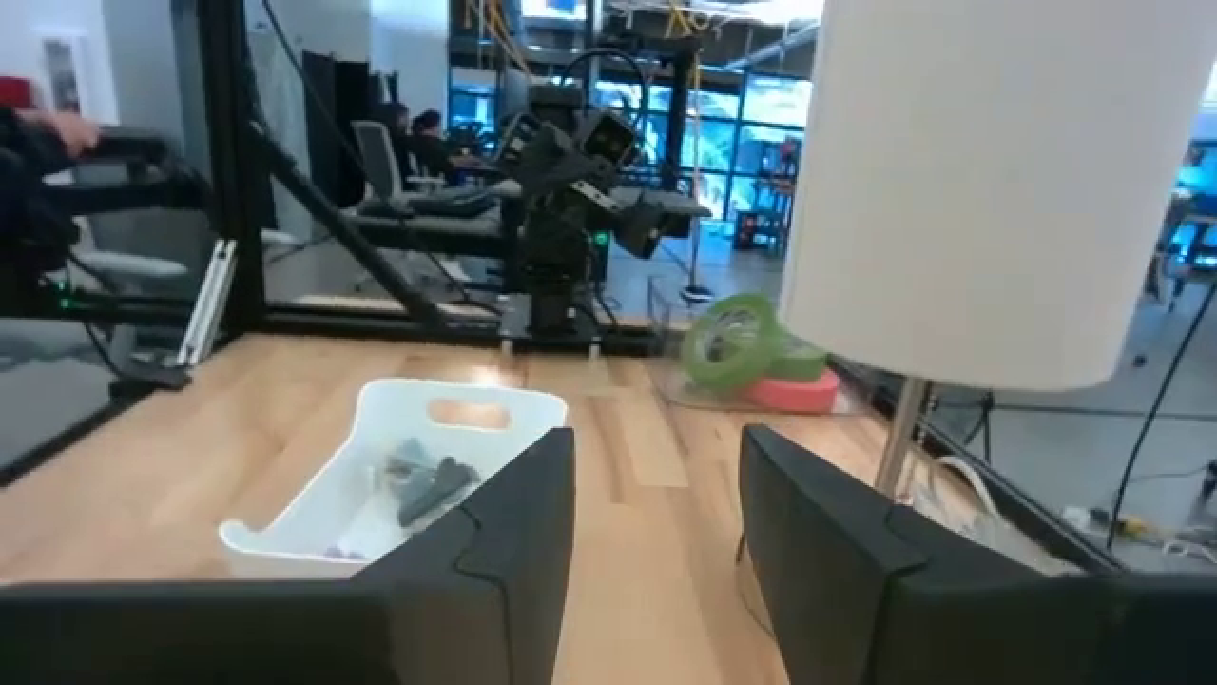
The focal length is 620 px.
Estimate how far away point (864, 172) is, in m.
0.26
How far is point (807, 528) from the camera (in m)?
0.08
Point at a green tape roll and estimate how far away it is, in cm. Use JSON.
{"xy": [733, 339], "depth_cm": 69.0}
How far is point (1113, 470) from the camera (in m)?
2.50
